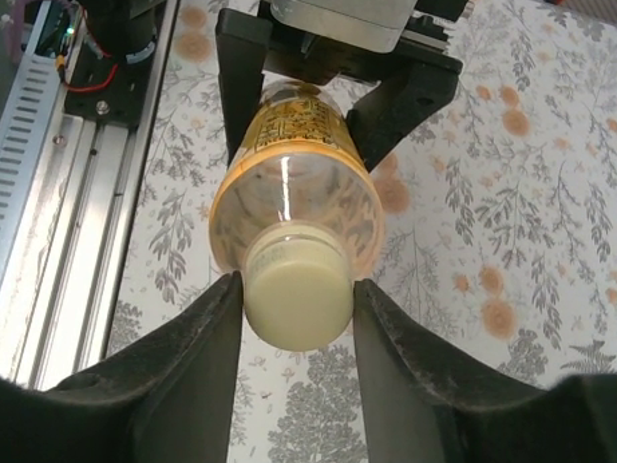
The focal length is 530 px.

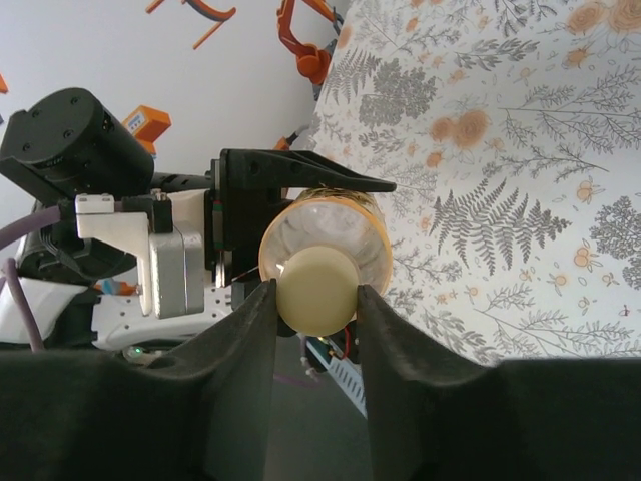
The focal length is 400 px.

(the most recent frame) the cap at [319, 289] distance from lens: 143 millimetres
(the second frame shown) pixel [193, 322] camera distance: 496 millimetres
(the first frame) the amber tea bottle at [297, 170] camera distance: 168 millimetres
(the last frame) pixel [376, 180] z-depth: 270 millimetres
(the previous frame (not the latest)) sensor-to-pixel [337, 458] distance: 458 millimetres
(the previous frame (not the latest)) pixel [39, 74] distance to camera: 503 millimetres
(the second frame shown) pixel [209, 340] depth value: 89 millimetres
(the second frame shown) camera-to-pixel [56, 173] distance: 220 millimetres
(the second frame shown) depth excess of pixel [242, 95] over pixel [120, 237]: 561 millimetres
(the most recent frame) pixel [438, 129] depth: 498 millimetres
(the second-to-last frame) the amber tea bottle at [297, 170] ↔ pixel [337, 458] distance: 363 millimetres
